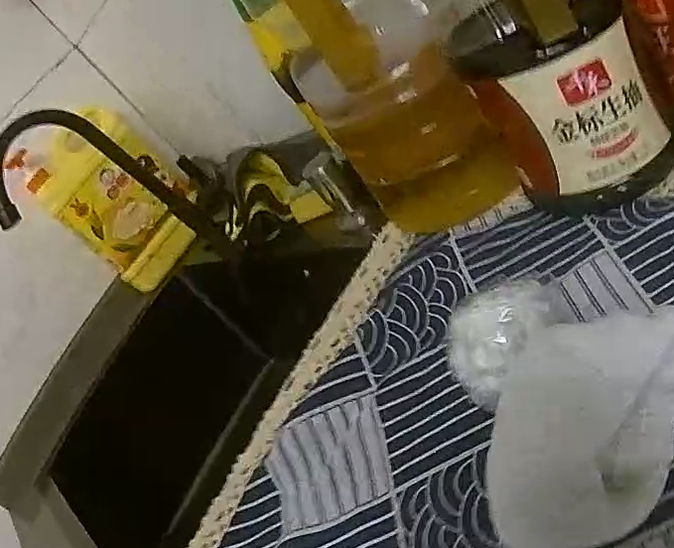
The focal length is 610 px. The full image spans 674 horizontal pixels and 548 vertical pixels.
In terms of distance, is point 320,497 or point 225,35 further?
point 225,35

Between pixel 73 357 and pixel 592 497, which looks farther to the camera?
pixel 73 357

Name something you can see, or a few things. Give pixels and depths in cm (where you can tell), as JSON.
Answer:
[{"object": "smaller clear plastic wad", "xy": [490, 337]}, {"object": "large crumpled white tissue", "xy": [590, 436], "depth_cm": 17.3}]

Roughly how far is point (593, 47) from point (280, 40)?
0.826ft

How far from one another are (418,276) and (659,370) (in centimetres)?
21.3

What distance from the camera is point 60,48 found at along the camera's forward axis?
75.5cm

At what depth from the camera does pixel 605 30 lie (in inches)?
10.25

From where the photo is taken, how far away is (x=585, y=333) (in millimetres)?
194

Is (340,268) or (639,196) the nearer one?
(639,196)

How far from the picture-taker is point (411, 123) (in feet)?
1.192

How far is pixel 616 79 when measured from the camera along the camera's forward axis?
10.62 inches

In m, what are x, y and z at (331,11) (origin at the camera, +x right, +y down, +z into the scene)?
(-0.009, -0.147, 0.319)

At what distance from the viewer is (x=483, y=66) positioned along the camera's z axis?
0.291 meters

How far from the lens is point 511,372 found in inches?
8.65

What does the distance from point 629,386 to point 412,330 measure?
0.601 feet

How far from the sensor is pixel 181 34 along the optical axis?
62.4cm

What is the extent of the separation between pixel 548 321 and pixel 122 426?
24.54 inches

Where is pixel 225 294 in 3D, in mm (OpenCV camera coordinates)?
(-138, 22, 748)
